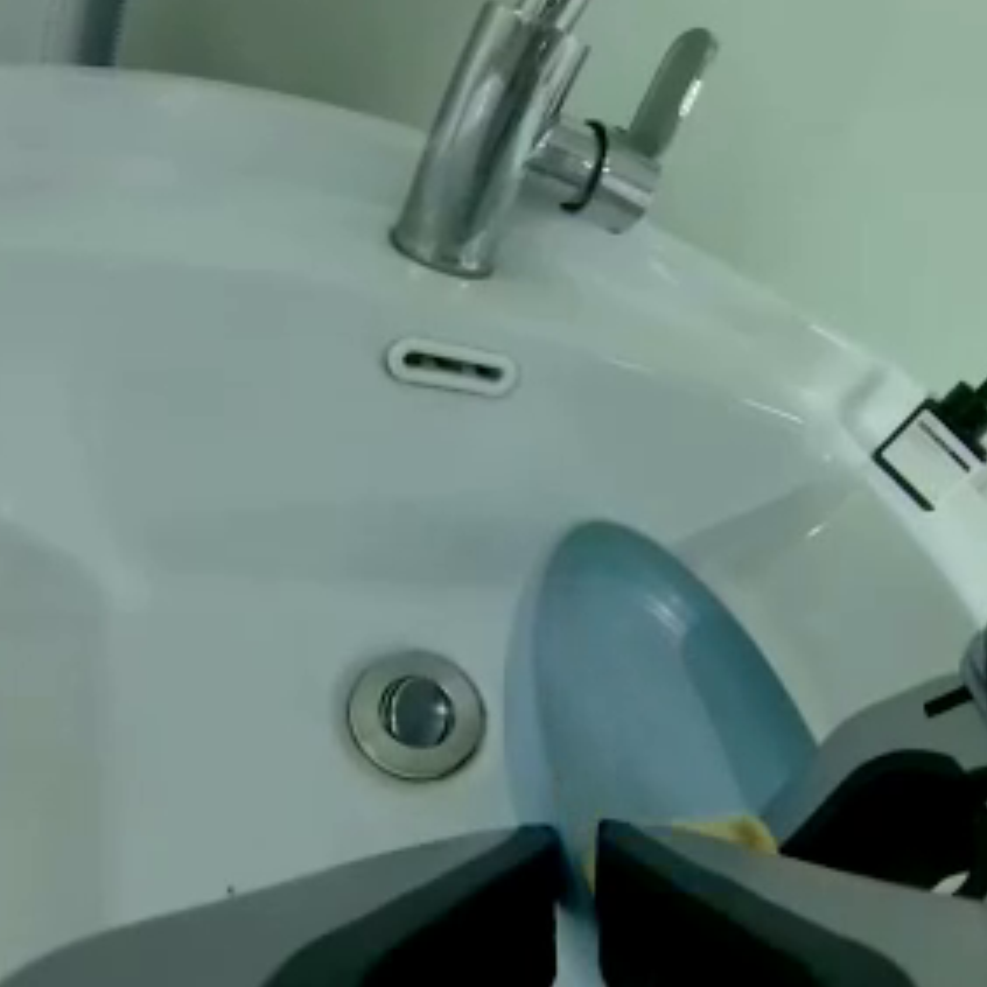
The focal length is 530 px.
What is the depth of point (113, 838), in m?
0.139
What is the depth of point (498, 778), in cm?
23.4
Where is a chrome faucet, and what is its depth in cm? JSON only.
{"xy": [502, 131], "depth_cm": 16.8}
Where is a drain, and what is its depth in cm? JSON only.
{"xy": [414, 708], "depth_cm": 23.0}
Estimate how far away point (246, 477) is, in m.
0.194
